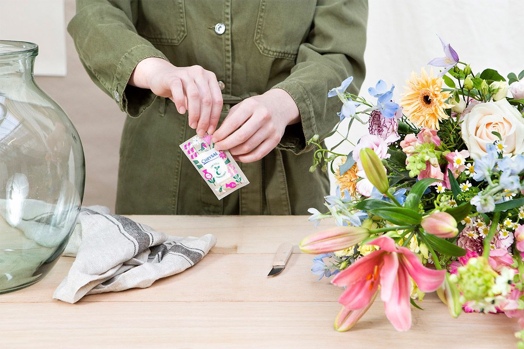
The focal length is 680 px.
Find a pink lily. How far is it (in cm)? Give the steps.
Pixel: (388, 280)
Edges: (333, 283), (444, 274)
Apparent size = sqrt((444 - 333)**2 + (283 - 274)**2) = 111 px
True size ~ 15.5 cm
Distance = focal length * true size / apparent size = 680 * 15.5 / 111 = 95.0 cm
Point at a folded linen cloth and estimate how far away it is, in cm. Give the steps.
Pixel: (123, 254)
Edges: (62, 254), (215, 242)
Apparent size = sqrt((215 - 62)**2 + (254 - 242)**2) = 153 px
True size ~ 27.5 cm
Distance = focal length * true size / apparent size = 680 * 27.5 / 153 = 122.2 cm
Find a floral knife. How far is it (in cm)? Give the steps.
Pixel: (281, 258)
Edges: (270, 275), (290, 242)
Apparent size = sqrt((290 - 270)**2 + (275 - 242)**2) = 39 px
True size ~ 7.3 cm
Distance = focal length * true size / apparent size = 680 * 7.3 / 39 = 127.3 cm
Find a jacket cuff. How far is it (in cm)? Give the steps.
Pixel: (129, 92)
Edges: (128, 114), (139, 44)
Apparent size = sqrt((139 - 128)**2 + (114 - 44)**2) = 71 px
True size ~ 15.0 cm
Distance = focal length * true size / apparent size = 680 * 15.0 / 71 = 143.7 cm
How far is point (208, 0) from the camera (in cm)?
159.8
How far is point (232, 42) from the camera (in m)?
1.634
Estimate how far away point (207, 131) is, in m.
1.339
